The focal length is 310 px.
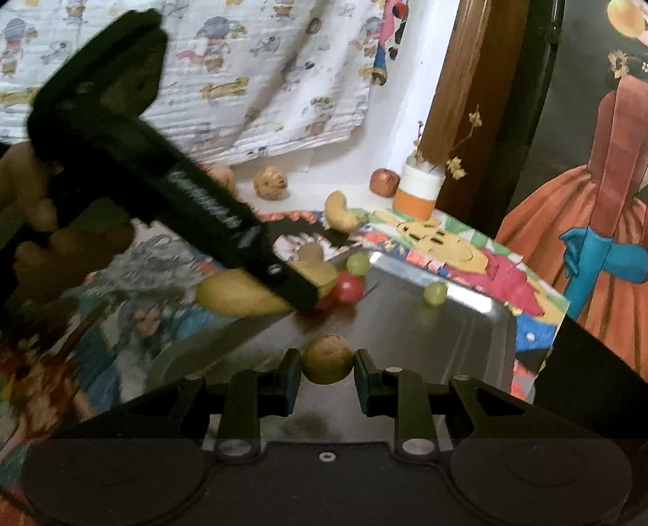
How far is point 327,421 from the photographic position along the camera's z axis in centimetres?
16.7

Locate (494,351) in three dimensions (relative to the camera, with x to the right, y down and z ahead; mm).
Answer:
(153, 78, 243)

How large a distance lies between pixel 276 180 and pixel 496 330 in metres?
0.361

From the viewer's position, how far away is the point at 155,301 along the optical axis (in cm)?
21.6

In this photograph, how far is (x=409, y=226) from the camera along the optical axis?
528mm

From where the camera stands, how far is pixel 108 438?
4.7cm

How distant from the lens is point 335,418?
0.558 ft

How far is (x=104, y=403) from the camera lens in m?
0.134

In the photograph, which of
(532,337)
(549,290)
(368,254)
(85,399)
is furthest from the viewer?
(549,290)

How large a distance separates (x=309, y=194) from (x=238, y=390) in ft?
1.591

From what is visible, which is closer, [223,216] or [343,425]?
[223,216]

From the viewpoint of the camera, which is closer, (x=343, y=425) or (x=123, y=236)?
(x=123, y=236)

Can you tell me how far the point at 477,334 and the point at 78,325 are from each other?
13.12 inches

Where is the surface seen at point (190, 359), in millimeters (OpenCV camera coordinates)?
(-84, 59, 177)

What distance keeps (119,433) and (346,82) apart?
57.6 centimetres

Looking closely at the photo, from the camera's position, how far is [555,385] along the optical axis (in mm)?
619

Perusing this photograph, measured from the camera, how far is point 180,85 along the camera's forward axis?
1.121ft

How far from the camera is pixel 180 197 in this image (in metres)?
0.108

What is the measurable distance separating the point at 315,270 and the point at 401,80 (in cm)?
59.3

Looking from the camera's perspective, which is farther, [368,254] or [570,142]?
[570,142]

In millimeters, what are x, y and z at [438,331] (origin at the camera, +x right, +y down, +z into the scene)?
(103, 61, 265)

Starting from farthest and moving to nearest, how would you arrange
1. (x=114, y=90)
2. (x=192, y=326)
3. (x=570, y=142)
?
(x=570, y=142) → (x=192, y=326) → (x=114, y=90)

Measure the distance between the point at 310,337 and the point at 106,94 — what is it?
208 millimetres
